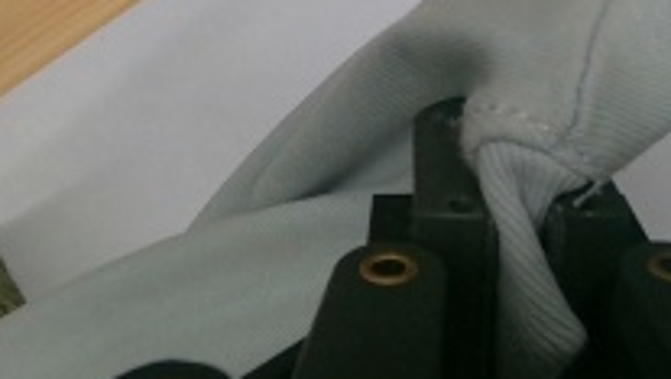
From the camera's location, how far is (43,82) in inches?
14.98

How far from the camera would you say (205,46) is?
14.58 inches

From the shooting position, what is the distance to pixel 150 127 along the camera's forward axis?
14.45 inches

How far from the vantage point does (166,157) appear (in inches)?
14.31

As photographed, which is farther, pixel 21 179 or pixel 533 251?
pixel 21 179

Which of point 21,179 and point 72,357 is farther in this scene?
point 21,179

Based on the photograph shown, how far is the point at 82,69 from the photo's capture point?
37.8 centimetres

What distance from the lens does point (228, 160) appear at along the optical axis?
1.175 ft

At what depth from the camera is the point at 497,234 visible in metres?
0.080

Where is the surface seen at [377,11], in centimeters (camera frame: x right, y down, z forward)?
(2.2, -9.3, 36.0)

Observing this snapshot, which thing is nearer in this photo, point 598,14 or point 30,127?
point 598,14

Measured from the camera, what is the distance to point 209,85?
36.6 cm

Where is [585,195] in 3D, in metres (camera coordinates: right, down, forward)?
(0.031, 0.001, 0.084)

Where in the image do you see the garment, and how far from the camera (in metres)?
(523, 215), 0.083 metres

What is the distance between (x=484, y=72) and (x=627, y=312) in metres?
0.043

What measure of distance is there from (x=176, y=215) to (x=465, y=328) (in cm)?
29.0
